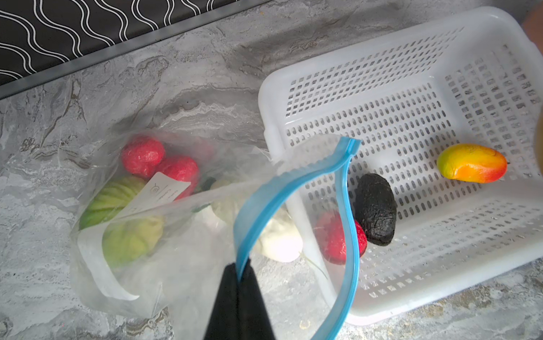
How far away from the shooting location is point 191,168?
1.025ft

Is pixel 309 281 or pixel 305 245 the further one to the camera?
pixel 309 281

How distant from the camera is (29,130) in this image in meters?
0.328

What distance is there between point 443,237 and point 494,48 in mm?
246

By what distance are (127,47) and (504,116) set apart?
590 mm

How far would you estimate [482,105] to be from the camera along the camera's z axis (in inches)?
15.08

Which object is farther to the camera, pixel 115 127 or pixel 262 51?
pixel 262 51

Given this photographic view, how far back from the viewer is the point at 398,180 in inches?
15.49

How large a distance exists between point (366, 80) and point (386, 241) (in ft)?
0.681

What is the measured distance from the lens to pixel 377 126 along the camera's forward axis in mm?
398

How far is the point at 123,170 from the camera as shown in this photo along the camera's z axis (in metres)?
0.319

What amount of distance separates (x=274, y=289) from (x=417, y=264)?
0.577ft

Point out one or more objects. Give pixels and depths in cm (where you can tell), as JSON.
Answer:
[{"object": "white basket", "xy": [456, 277], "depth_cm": 27.9}, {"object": "white radish", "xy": [275, 239]}, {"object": "zip-top bag", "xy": [164, 276]}, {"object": "blue zipper", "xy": [348, 224]}, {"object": "green melon", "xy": [123, 228], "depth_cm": 25.6}]

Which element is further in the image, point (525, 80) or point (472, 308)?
point (472, 308)

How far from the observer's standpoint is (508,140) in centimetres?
37.4

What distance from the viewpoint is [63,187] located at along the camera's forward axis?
32.7 cm

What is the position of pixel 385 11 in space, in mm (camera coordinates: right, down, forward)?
(204, -267, 435)

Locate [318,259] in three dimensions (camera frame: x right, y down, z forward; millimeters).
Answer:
(46, 83, 263)
